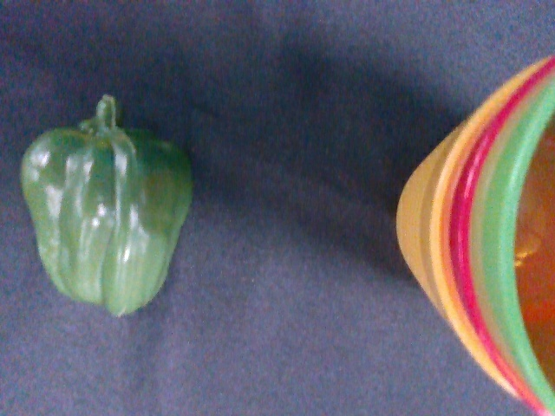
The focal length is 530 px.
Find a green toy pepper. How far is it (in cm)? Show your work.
Pixel: (105, 229)
Edge pixels: (28, 149), (170, 259)
Size in pixels = sqrt((170 - 28)^2 + (259 - 149)^2) = 180 px
Actual size: about 5.2 cm
Distance = focal length * actual size / size in pixels = 530 * 5.2 / 180 = 15.3 cm
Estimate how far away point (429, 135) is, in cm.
18.6
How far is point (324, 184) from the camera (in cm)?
18.7
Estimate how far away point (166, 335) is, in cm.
18.9
